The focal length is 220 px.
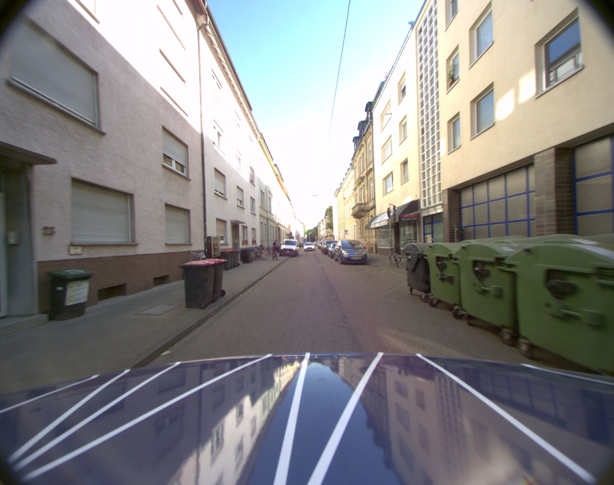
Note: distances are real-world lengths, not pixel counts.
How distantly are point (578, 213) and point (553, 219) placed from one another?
1.59 feet

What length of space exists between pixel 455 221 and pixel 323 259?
418 inches

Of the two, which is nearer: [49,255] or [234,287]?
[49,255]

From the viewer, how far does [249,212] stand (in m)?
18.3

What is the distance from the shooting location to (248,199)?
1783cm

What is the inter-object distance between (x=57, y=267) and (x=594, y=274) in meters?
7.95

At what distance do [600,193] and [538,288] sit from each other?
5.46 m

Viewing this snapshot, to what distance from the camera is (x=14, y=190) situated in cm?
370

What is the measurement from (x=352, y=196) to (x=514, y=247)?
97.8 feet

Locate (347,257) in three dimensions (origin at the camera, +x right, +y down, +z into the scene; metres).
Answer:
(2.49, 0.76, 13.59)

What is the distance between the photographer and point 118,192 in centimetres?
574

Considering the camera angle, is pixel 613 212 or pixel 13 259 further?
pixel 613 212

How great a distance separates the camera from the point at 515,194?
7230 mm

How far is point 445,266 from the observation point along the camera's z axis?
4215mm

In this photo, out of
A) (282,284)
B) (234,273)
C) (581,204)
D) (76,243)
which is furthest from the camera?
(234,273)

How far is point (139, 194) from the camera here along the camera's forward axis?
21.2 ft

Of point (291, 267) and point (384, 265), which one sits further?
point (291, 267)

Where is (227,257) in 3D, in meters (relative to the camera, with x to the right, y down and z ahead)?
(-4.32, 0.65, 11.52)

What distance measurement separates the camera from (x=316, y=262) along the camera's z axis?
17.0 m

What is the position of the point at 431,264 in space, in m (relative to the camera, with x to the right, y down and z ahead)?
(2.61, 0.42, 4.59)

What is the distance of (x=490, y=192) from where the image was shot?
8.27m

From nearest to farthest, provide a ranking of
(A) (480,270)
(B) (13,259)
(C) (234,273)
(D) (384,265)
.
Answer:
(A) (480,270)
(B) (13,259)
(C) (234,273)
(D) (384,265)

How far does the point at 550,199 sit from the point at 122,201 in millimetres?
11629
